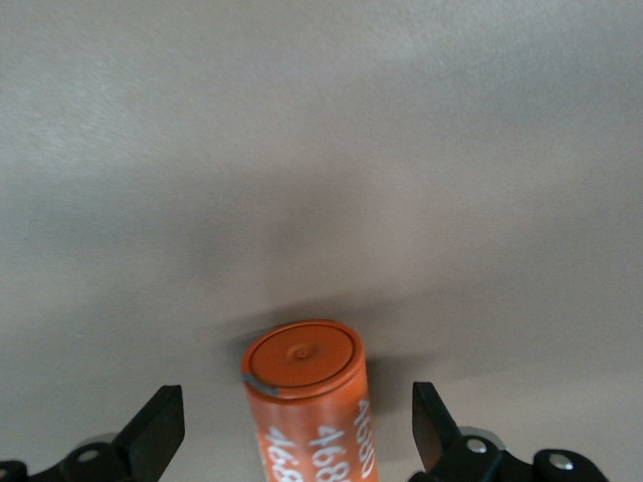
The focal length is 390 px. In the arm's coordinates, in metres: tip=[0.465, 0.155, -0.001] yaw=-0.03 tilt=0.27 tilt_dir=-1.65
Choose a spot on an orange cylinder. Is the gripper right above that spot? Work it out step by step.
Orange cylinder: at (304, 369)
Going straight down, the gripper lands at: (300, 392)
Gap right in the picture ≈ 0.004 m
Gap up in the picture ≈ 0.026 m
Picture right, in the arm's axes = (cos(yaw), sin(yaw)) = (cos(-0.03), sin(-0.03)) = (1.000, -0.030)
Picture up, in the arm's axes = (-sin(yaw), cos(yaw)) = (0.030, 1.000)
Move = gap right * picture right + gap up * picture up = 0.004 * (1.000, -0.030) + 0.026 * (0.030, 1.000) = (0.005, 0.026) m
Goal = tip + move = (0.465, 0.155) + (0.005, 0.026) = (0.470, 0.181) m
Length of the move = sqrt(0.005^2 + 0.026^2) = 0.026 m
Lined up (within 0.02 m)? 0.026 >= 0.02, so no
